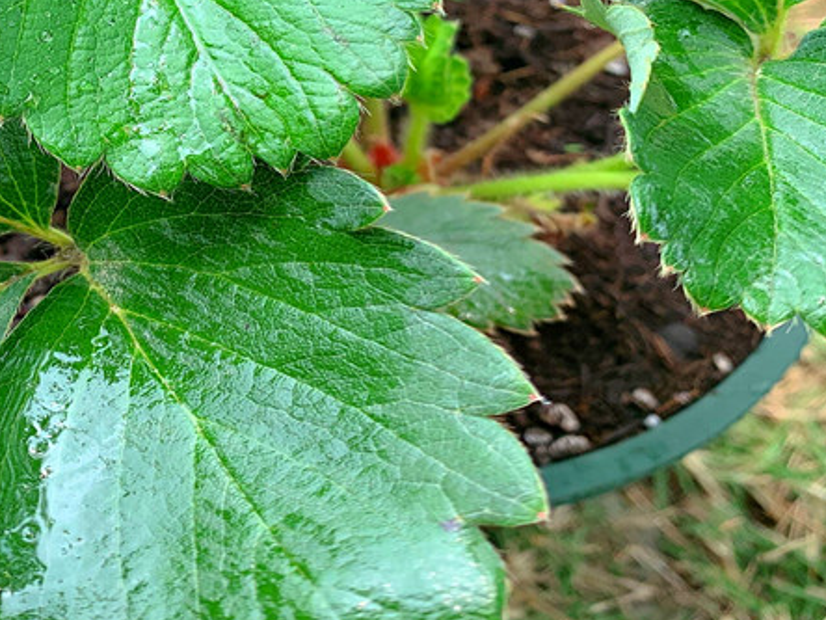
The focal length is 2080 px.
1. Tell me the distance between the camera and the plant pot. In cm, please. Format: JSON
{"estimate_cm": 38.0}
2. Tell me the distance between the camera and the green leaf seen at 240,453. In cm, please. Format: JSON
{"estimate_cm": 29.2}
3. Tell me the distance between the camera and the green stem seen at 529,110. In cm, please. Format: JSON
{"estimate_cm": 37.8}
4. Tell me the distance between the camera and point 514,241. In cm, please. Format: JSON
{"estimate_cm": 34.8}
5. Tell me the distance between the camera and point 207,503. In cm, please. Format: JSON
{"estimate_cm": 29.0}
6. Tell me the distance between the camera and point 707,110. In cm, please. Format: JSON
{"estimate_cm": 30.2}
